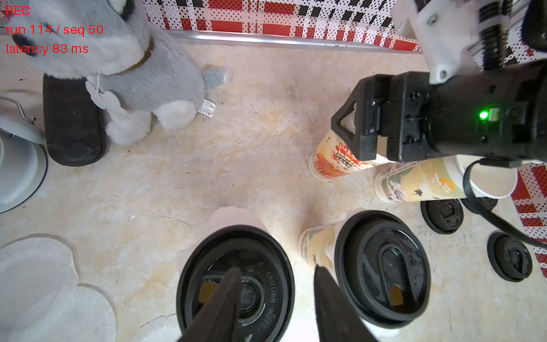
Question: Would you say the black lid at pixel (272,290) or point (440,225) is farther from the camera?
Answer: point (440,225)

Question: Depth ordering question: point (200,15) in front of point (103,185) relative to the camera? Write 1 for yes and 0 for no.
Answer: 0

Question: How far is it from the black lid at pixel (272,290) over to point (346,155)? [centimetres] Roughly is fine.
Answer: 17 cm

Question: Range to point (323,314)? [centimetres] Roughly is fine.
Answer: 7 cm

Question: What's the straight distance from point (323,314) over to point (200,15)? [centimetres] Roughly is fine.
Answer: 53 cm

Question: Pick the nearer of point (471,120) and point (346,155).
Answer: point (471,120)

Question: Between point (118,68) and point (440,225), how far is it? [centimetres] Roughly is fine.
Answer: 56 cm

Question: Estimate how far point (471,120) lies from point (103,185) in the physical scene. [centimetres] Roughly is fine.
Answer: 44 cm

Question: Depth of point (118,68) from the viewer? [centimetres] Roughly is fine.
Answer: 21 cm

